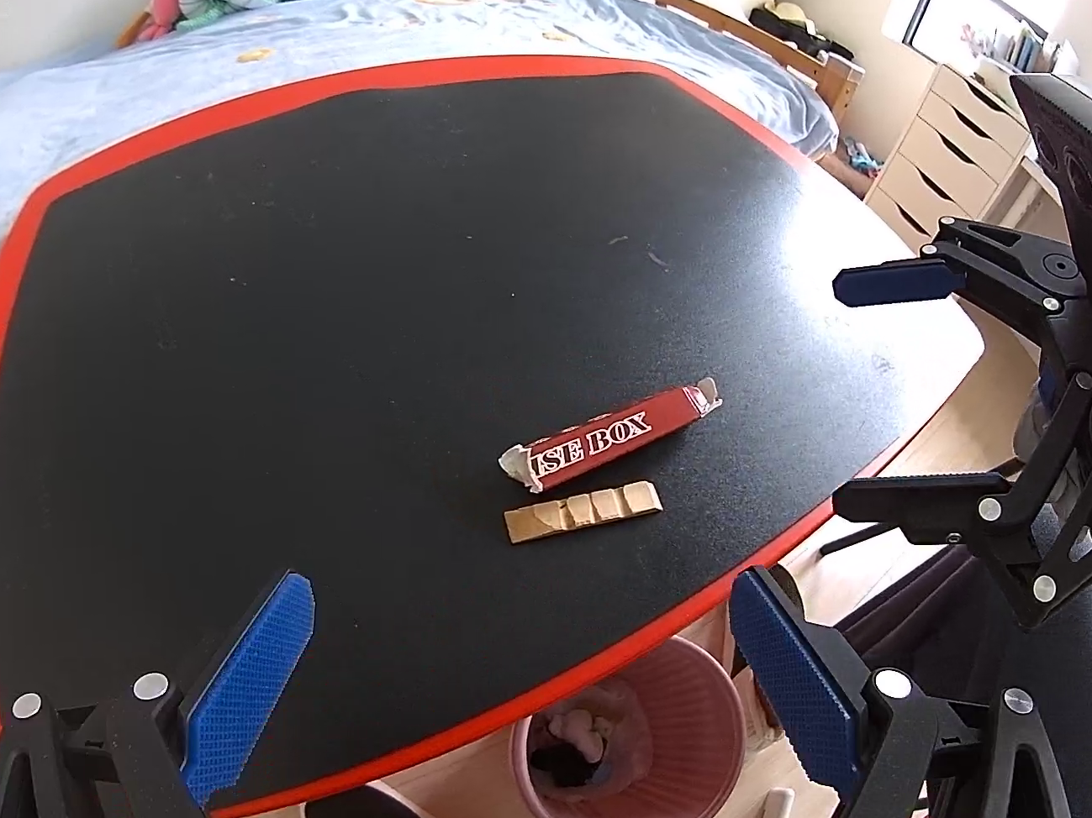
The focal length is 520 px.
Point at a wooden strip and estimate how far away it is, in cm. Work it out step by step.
Position in the image: (559, 516)
Endpoints: (507, 527), (657, 494)
Apparent span = √((657 − 507)² + (527 − 494)²) = 154 px
True span ≈ 5.8 cm
Distance from the camera = focal length × true span ÷ apparent span = 520 × 5.8 ÷ 154 = 19.6 cm
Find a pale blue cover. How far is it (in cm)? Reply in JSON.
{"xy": [167, 87], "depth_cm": 51.9}
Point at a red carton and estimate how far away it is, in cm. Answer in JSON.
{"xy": [546, 462], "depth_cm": 18.1}
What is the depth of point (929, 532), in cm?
10.8
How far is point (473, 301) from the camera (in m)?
0.24
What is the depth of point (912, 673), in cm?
27.2
